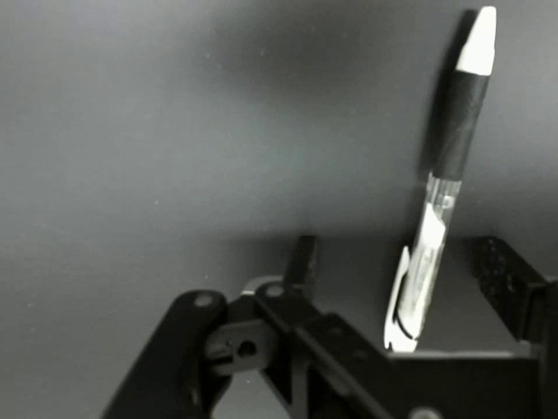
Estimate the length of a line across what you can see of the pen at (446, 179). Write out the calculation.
True span: about 1.1 cm
Edge pixels: (429, 175), (460, 183)
Span in pixels = sqrt((460 - 429)^2 + (183 - 175)^2) = 32 px
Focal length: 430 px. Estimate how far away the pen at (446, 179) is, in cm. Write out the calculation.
Distance = focal length * true span / span in pixels = 430 * 1.1 / 32 = 14.8 cm
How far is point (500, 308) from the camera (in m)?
0.152
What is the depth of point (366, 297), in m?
0.168
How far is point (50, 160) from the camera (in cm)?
14.7
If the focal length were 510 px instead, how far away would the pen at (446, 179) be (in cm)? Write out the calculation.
Distance = focal length * true span / span in pixels = 510 * 1.1 / 32 = 17.5 cm
